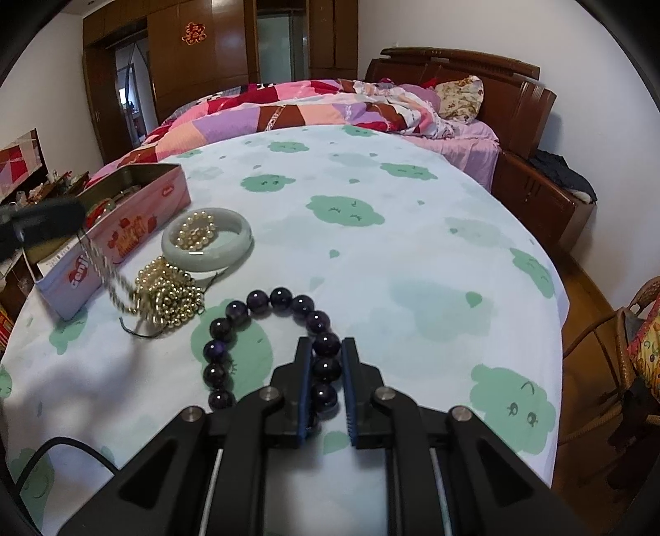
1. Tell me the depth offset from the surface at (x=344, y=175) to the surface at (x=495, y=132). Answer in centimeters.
The surface at (x=495, y=132) is farther by 73.9 cm.
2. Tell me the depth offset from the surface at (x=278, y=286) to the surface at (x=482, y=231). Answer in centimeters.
The surface at (x=482, y=231) is farther by 2.8 cm.
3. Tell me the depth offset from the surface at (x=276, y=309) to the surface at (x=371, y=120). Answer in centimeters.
The surface at (x=371, y=120) is farther by 75.6 cm.
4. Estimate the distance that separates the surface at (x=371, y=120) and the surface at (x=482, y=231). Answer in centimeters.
It's about 95.9 cm.
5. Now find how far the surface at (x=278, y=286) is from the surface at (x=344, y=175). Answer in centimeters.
roughly 17.2 cm
